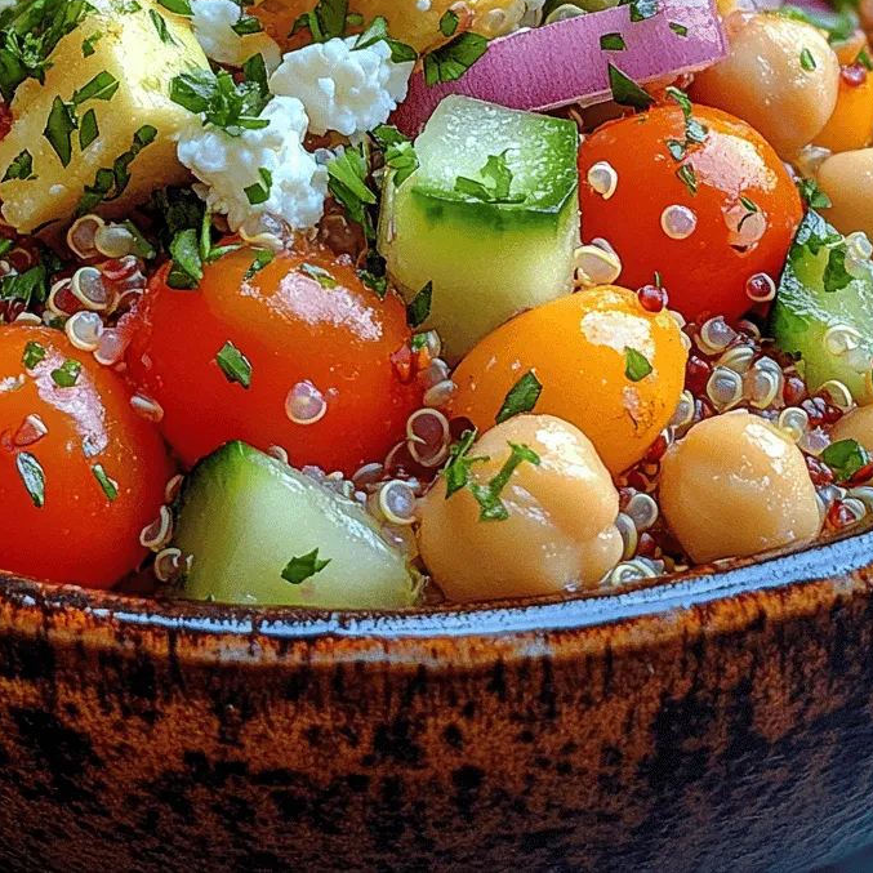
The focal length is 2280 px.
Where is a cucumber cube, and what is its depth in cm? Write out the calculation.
Location: (482, 217)
Endpoints: (446, 356), (515, 111)
Apparent size = sqrt((515 - 446)**2 + (356 - 111)**2) = 255 px
Physical size ~ 2.1 cm
Depth = focal length * physical size / apparent size = 2280 * 2.1 / 255 = 18.8 cm
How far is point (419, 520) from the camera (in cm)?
17.7
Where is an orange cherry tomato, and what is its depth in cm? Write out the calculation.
Location: (281, 357)
Endpoints: (133, 337), (415, 382)
Apparent size = sqrt((415 - 133)**2 + (382 - 337)**2) = 286 px
Physical size ~ 2.3 cm
Depth = focal length * physical size / apparent size = 2280 * 2.3 / 286 = 18.3 cm
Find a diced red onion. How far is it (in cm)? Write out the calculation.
Location: (583, 59)
Endpoints: (393, 115), (721, 22)
Apparent size = sqrt((721 - 393)**2 + (115 - 22)**2) = 341 px
Physical size ~ 2.9 cm
Depth = focal length * physical size / apparent size = 2280 * 2.9 / 341 = 19.4 cm
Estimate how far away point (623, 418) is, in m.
0.178
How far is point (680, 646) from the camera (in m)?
0.160
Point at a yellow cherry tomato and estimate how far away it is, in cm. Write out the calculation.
Location: (582, 370)
Endpoints: (458, 368), (685, 373)
Apparent size = sqrt((685 - 458)**2 + (373 - 368)**2) = 227 px
Physical size ~ 1.8 cm
Depth = focal length * physical size / apparent size = 2280 * 1.8 / 227 = 18.1 cm
